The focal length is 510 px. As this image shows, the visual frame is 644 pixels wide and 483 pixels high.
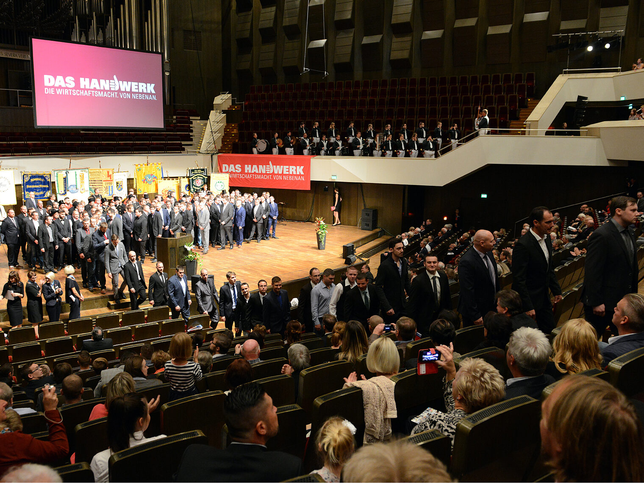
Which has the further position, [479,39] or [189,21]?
[189,21]

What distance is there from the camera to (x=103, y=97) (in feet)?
48.2

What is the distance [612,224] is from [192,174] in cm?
1373

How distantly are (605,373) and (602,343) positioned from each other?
0.89m

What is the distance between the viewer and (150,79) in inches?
620

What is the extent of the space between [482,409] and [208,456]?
1.04 meters

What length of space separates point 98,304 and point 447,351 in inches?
317

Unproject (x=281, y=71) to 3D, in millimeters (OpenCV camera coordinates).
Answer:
(-1600, -6718, 20359)

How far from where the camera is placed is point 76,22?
68.2 ft

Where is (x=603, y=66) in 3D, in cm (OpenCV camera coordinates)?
(796, -495, 1453)

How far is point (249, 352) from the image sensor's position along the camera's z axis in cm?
389

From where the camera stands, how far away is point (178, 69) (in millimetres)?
20875

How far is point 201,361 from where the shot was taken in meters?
4.06

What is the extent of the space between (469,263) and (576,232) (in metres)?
6.68

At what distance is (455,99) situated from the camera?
1545 centimetres

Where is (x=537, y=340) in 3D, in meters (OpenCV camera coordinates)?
(0.98, 0.45, 2.35)

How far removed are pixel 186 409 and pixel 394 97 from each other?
50.1ft

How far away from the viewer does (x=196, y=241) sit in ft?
42.9

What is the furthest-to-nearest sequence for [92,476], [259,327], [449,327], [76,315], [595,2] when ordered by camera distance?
1. [595,2]
2. [76,315]
3. [259,327]
4. [449,327]
5. [92,476]

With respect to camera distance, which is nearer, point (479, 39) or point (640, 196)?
point (640, 196)

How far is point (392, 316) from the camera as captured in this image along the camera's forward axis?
5195 mm

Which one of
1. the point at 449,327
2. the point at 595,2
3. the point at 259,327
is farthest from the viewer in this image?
the point at 595,2

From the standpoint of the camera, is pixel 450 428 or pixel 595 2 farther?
pixel 595 2
